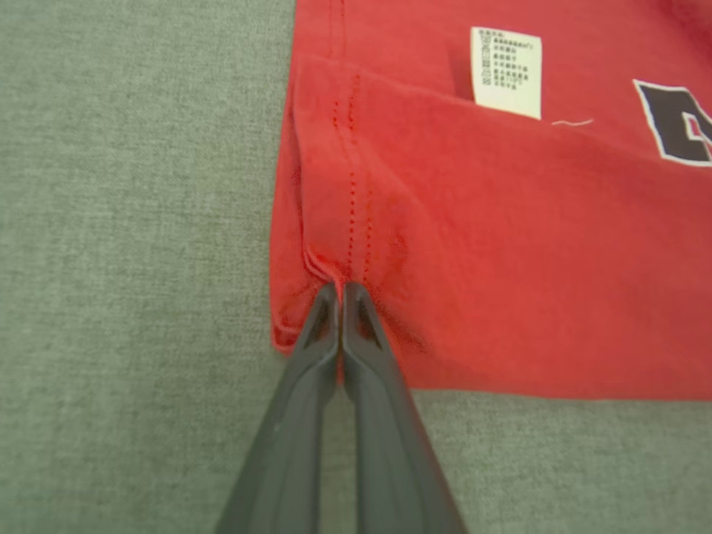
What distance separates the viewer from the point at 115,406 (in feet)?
0.262

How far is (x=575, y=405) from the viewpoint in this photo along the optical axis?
3.90 inches

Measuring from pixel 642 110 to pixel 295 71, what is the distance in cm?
13.3

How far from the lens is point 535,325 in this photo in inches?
4.12

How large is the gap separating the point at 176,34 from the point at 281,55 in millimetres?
35

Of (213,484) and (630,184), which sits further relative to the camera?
(630,184)

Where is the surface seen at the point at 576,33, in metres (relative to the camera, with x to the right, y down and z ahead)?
(0.091, -0.097, 0.147)

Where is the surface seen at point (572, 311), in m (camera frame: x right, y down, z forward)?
(0.063, 0.013, 0.108)

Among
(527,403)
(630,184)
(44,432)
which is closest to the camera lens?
(44,432)

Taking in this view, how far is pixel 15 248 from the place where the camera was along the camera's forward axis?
0.084 metres

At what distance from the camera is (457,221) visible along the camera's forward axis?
108 mm

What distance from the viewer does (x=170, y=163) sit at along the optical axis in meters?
0.097

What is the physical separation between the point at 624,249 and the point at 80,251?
0.520 feet

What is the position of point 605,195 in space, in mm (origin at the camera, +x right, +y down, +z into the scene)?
(82, -24, 122)

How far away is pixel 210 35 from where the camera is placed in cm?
11.3

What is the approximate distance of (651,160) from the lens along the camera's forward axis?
12.9 cm

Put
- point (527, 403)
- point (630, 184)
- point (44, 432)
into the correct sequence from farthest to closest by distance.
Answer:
point (630, 184) > point (527, 403) > point (44, 432)

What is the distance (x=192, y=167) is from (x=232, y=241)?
0.082ft

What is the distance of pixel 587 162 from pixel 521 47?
0.149 feet

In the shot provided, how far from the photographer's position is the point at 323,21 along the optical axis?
121mm

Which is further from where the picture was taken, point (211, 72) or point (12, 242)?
point (211, 72)

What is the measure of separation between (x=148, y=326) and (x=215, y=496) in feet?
0.138
